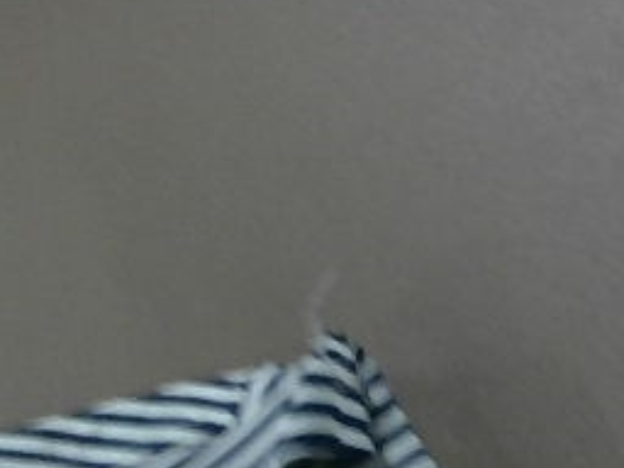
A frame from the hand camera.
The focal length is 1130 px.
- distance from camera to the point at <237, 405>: 0.260 m
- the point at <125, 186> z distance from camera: 0.305 m
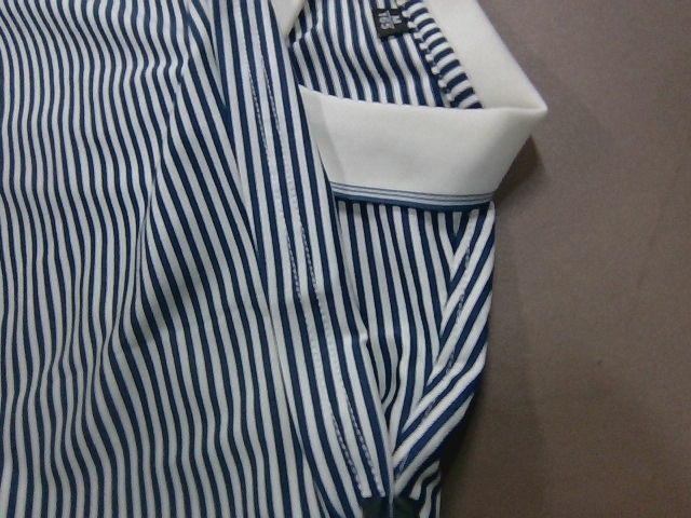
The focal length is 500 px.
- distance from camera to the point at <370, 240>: 0.230 m
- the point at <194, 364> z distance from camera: 0.242 m
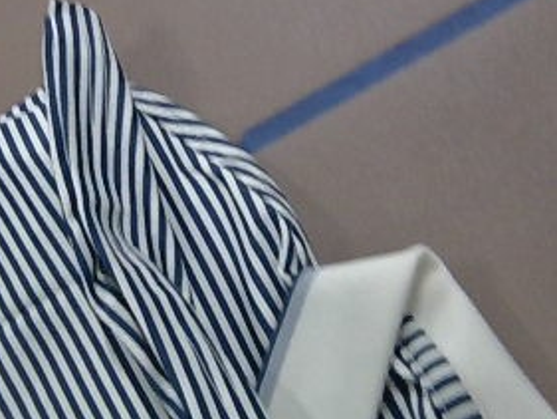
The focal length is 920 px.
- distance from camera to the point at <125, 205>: 0.339 m
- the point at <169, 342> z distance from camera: 0.317 m
